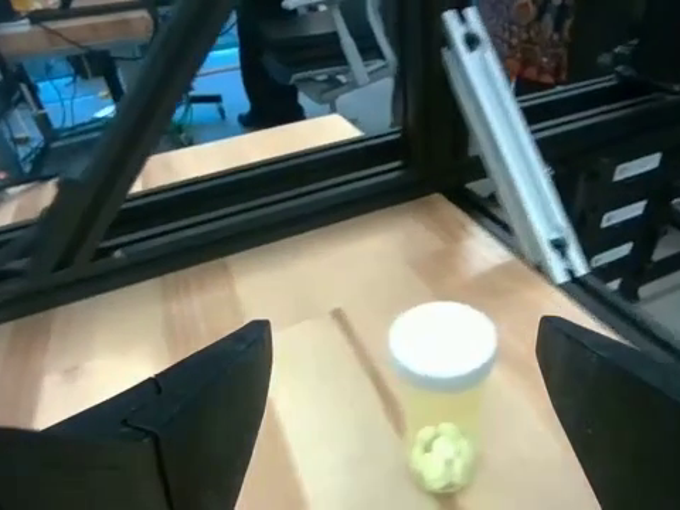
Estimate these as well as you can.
### I'd like the distance from the camera to the small greenish medicine bottle at (x=442, y=390).
4.3 in.

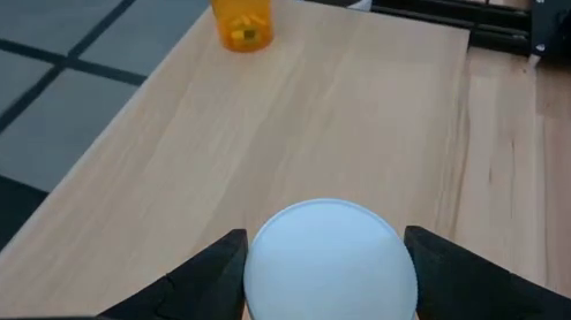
### I'd like the distance from the camera to the spot at pixel (x=248, y=40).
10.2 in.

